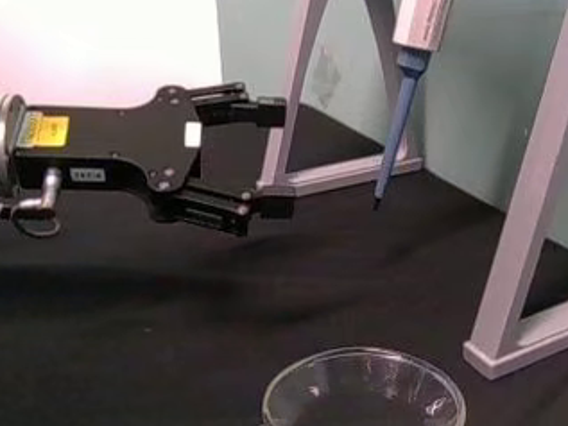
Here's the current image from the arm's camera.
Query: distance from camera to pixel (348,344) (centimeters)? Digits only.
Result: 42.5
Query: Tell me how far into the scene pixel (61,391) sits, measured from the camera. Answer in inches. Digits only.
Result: 15.7
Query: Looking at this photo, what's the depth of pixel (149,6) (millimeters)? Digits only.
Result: 1063
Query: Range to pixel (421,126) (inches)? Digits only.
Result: 26.7
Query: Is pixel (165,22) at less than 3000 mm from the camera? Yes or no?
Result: Yes.
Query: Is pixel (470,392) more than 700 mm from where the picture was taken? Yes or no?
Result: No.
